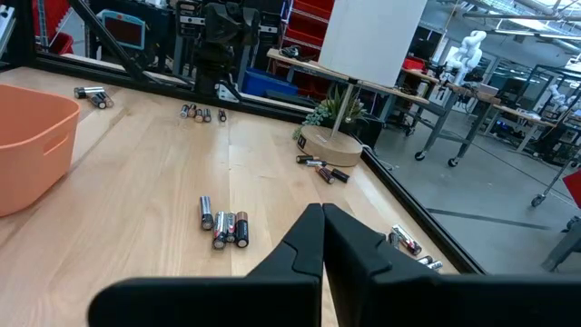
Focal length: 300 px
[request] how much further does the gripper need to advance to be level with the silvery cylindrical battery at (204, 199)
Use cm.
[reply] 21.8cm
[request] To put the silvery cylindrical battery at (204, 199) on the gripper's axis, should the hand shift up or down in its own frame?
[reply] down
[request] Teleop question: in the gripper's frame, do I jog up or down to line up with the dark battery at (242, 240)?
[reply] down
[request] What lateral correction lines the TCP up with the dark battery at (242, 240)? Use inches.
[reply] 2.5in left
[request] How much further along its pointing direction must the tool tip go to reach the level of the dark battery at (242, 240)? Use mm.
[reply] 167mm
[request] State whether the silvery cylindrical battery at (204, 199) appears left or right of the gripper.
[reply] left
